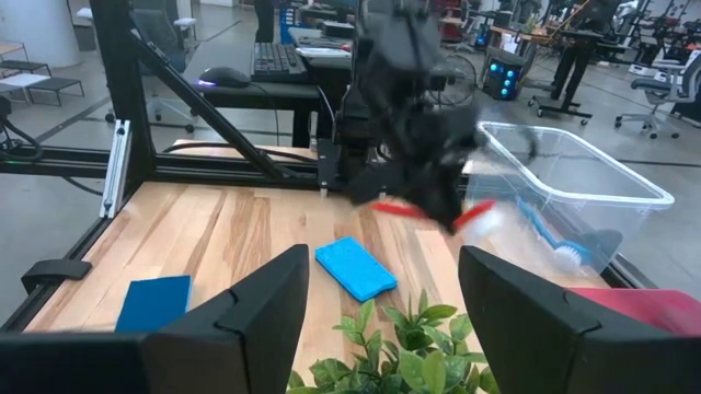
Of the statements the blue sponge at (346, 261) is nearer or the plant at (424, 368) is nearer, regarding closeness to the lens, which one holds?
the plant is nearer
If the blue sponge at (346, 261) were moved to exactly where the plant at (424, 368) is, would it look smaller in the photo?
no
